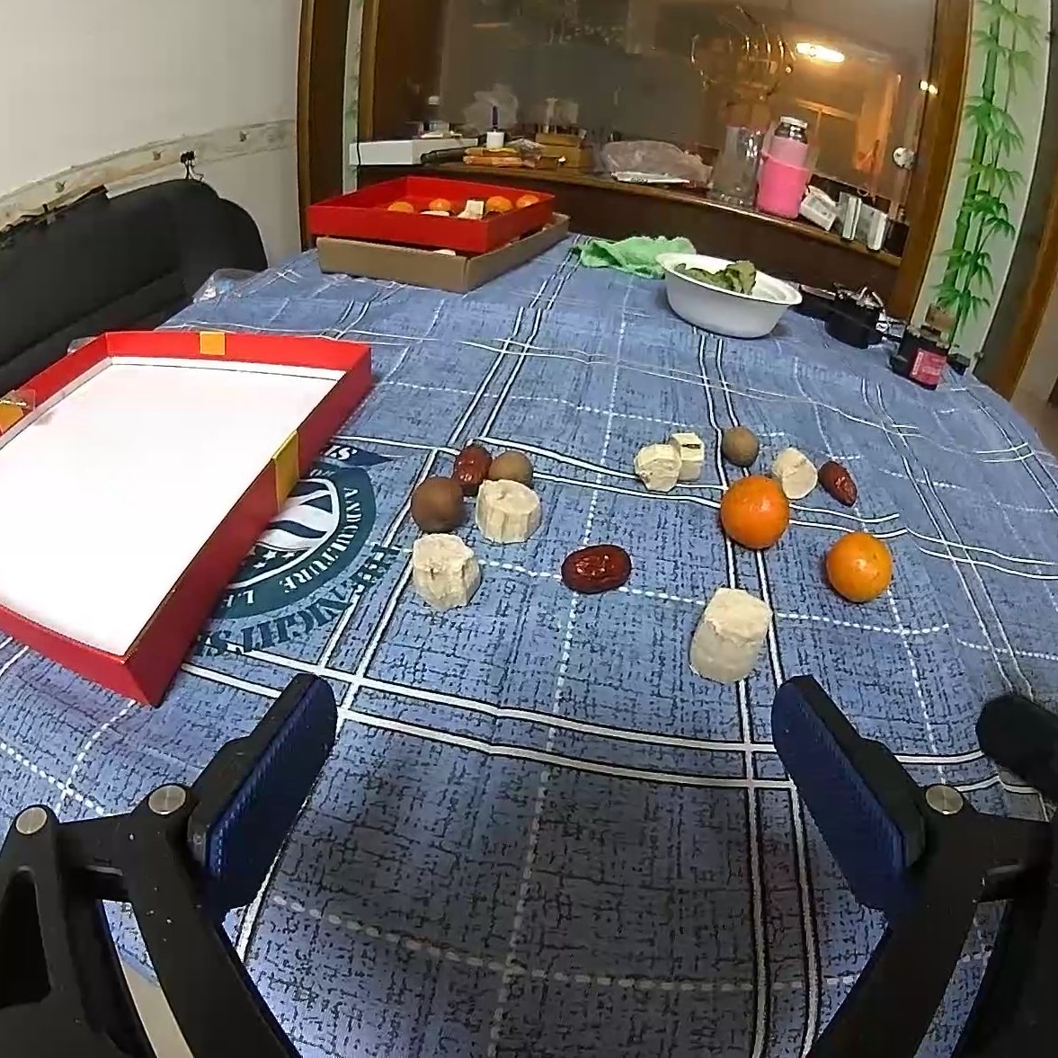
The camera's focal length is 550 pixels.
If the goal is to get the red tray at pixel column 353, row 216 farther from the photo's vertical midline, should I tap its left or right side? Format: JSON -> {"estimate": "right"}
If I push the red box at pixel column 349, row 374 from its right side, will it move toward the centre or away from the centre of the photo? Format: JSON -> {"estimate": "away from the centre"}
